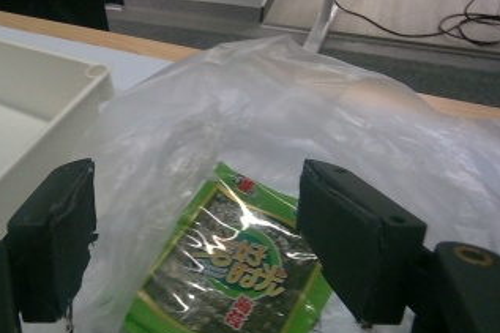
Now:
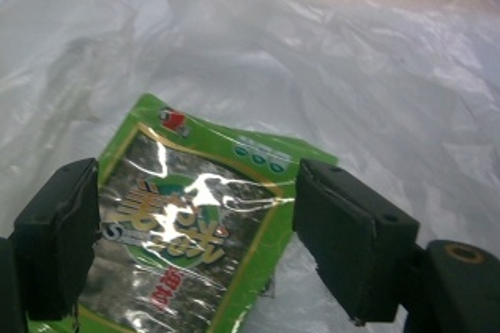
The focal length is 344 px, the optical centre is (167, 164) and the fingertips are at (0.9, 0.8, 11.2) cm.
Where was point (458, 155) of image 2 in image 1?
[464, 234]
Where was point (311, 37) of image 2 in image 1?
[354, 136]
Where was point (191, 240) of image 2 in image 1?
[258, 277]
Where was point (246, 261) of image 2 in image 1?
[302, 297]
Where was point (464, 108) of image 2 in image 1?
[468, 201]
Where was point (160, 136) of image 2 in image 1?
[234, 195]
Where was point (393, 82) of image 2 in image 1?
[415, 177]
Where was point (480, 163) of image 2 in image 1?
[480, 241]
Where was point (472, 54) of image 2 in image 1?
[473, 164]
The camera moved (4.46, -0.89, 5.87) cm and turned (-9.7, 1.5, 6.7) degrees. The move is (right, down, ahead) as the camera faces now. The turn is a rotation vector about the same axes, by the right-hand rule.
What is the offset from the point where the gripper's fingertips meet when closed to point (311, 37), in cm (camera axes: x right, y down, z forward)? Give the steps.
Same point in image 1: (354, 136)
Lens distortion: small
Without the rotation = (354, 136) rotated by (9.7, -1.5, -6.7) degrees = (341, 55)
Shift in x = 341 - 311 = 30 px
Pixels from centre = 341 - 167 = 174 px
Depth = (focal length × move right - pixels from centre × move ahead) / shift = (344 × 4.46 - 174 × 5.87) / 30 = (1534.24 - 1021.38) / 30 = 512.86 / 30 = 17.1 cm
Right of the camera ≈ 7.2 cm
Down from the camera ≈ -6.4 cm
From the fingertips = (right, down, depth) - fingertips = (7.2, -6.4, 17.1) - (0.9, 0.8, 11.2) = (6.3, -7.2, 5.9) cm
If I closed now, would that point be between the fingertips? no
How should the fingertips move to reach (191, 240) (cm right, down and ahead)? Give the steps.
Same point in image 1: (258, 277)
Lens distortion: small
Without the rotation = (258, 277) rotated by (9.7, -1.5, -6.7) degrees = (254, 205)
Shift in x = 254 - 191 = 63 px
Pixels from centre = 254 - 167 = 87 px
Depth = (focal length × move right - pixels from centre × move ahead) / shift = (344 × 4.46 - 87 × 5.87) / 63 = (1534.24 - 510.69) / 63 = 1023.55 / 63 = 16.2 cm
Right of the camera = (x - centre x) × depth / focal length = (191 - 167) × 16.2 / 344 = 1.1 cm
Down from the camera = (y - centre y) × depth / focal length = (240 - 164) × 16.2 / 344 = 3.6 cm
From the fingertips = (right, down, depth) - fingertips = (1.1, 3.6, 16.2) - (0.9, 0.8, 11.2) = (0.2, 2.8, 5.0) cm
If I closed now, would that point be between the fingertips? no
